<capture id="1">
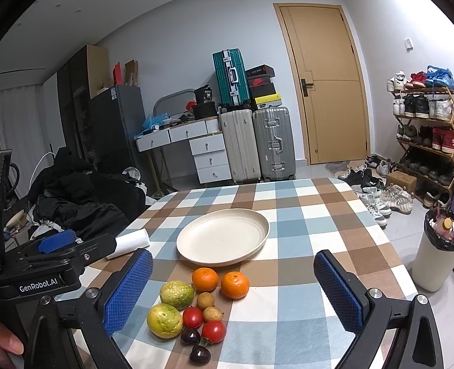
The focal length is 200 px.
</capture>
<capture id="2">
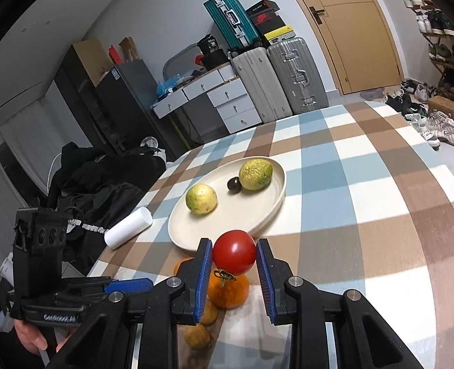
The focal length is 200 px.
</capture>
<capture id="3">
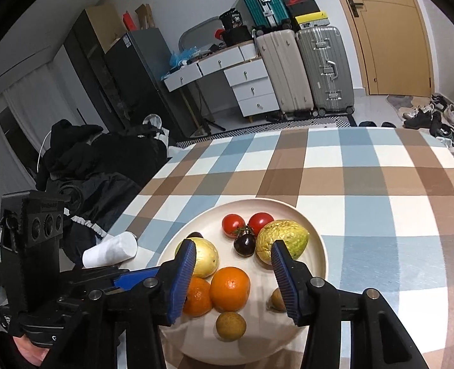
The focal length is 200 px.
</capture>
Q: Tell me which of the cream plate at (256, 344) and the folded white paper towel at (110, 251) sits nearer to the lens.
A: The cream plate is in front.
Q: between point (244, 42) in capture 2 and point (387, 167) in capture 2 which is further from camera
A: point (244, 42) in capture 2
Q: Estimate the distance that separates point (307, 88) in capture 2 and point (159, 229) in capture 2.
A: Approximately 166 cm.
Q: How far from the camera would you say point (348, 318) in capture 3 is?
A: Approximately 6 cm.
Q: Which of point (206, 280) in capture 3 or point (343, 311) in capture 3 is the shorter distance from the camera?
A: Point (343, 311) in capture 3 is closer.
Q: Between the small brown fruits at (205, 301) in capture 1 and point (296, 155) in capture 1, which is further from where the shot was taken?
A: I'd go with point (296, 155) in capture 1.
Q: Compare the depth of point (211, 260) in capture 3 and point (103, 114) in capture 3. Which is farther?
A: Point (103, 114) in capture 3.
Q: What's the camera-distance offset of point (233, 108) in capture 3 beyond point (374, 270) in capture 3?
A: Estimated 206 cm.
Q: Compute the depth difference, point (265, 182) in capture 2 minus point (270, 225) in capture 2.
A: 5 cm farther.
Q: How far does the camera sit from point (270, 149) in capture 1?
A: Point (270, 149) in capture 1 sits about 187 cm away.
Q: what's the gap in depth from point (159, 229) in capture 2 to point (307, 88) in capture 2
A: 109 cm, approximately.
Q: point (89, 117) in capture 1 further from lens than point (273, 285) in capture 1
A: yep
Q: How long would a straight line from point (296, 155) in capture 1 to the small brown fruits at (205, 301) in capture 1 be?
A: Approximately 233 cm.
